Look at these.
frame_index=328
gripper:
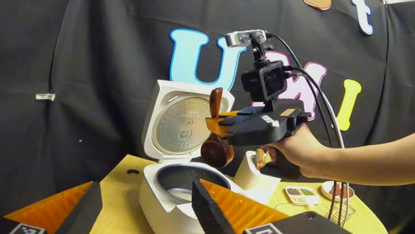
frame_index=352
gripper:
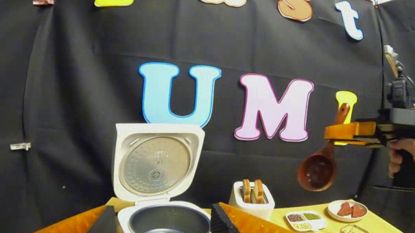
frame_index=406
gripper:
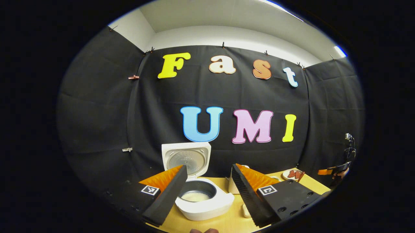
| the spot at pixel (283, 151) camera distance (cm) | 77.5 |
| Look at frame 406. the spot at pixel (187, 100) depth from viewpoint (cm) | 80.5 |
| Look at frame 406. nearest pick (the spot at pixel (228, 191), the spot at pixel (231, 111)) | spot at pixel (228, 191) |
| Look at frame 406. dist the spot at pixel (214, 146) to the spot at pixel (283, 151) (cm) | 72.5 |
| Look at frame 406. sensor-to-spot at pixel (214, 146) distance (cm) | 79.5 |
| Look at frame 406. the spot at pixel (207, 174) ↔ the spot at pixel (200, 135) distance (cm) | 40.6 |
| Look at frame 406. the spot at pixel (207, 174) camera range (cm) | 78.6 |
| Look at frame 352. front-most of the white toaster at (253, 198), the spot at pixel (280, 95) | white toaster at (253, 198) |
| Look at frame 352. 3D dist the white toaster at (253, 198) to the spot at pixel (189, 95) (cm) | 50.2 |
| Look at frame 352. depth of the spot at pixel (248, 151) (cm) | 93.1 |
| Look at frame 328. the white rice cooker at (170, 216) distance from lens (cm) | 37.2 |
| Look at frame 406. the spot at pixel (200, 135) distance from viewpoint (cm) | 79.6 |
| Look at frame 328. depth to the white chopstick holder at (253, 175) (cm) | 65.3 |
